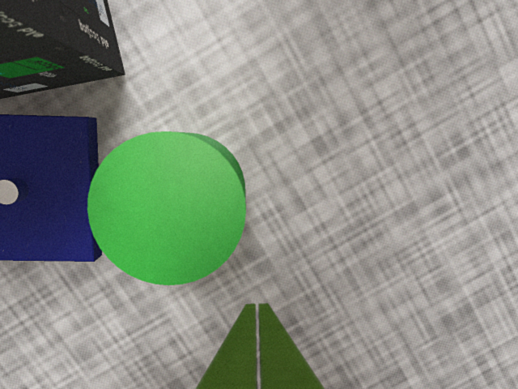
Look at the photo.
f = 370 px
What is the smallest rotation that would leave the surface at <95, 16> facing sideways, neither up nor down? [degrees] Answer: 0 degrees
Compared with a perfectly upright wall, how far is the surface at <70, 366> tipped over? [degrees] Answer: 90 degrees
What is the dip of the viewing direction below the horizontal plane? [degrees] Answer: 81 degrees
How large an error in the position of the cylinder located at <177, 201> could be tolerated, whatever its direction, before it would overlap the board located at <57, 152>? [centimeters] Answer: 1.6 cm
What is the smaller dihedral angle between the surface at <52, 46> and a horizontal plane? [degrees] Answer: 90 degrees
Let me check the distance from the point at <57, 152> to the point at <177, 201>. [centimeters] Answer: 7.7 cm
